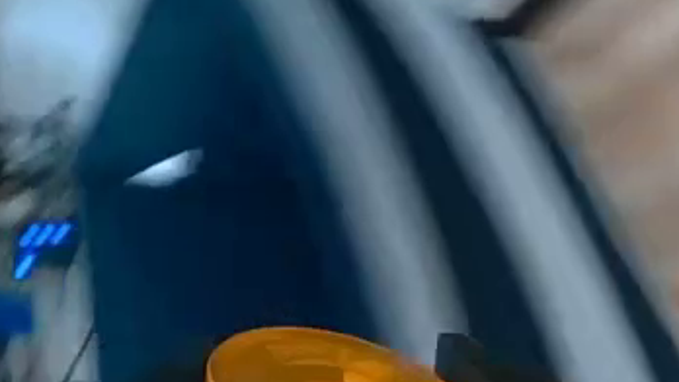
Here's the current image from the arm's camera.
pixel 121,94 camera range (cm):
41
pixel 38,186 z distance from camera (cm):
492
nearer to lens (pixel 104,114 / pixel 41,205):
pixel 104,114
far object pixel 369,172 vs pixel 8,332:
pixel 8,332
